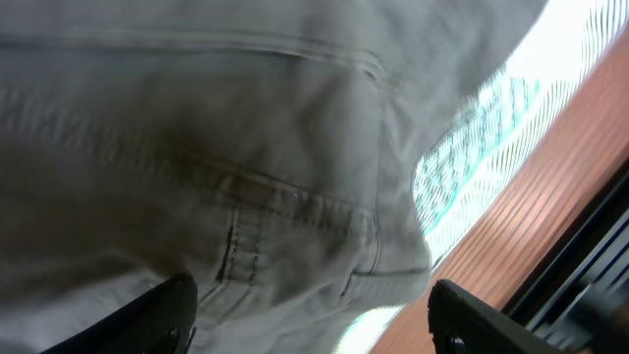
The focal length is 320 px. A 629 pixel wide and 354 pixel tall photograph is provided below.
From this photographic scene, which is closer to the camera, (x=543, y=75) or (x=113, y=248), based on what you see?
(x=113, y=248)

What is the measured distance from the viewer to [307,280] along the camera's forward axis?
0.380ft

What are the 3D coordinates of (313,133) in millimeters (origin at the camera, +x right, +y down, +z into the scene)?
(-1, -15, 108)

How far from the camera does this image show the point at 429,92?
0.428 feet

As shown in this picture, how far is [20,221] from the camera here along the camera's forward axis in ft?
0.323

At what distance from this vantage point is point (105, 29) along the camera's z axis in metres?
0.091

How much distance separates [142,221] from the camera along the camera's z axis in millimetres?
106

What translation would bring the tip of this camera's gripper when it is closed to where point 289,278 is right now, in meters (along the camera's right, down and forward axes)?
(-0.009, 0.003, 0.019)

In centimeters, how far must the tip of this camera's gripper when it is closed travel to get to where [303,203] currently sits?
3.0

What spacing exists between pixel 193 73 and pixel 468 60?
4.13 inches

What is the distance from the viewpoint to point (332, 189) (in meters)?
0.113

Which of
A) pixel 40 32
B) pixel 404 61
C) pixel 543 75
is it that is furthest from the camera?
pixel 543 75

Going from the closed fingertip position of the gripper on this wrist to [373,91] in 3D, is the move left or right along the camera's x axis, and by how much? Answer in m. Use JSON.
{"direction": "right", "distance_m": 0.021}

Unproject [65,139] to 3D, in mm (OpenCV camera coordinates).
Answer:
(-76, -12, 96)

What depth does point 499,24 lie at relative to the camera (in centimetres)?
12.4

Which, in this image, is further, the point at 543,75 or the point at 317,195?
the point at 543,75

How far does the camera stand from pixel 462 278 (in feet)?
0.686

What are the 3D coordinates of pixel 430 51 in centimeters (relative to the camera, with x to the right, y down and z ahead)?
(4.4, -4.8, 12.1)

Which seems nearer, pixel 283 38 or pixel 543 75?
pixel 283 38

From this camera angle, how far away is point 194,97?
0.335 feet

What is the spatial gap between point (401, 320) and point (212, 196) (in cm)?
16.2

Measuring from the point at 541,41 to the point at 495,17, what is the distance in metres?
0.029

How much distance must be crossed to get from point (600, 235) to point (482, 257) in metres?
0.085

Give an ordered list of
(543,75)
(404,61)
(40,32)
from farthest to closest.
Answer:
1. (543,75)
2. (404,61)
3. (40,32)

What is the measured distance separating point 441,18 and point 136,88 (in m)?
0.108

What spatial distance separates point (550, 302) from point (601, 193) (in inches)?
3.25

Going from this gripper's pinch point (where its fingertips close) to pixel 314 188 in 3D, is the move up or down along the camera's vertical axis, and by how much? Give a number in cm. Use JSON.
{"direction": "up", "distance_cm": 3.0}
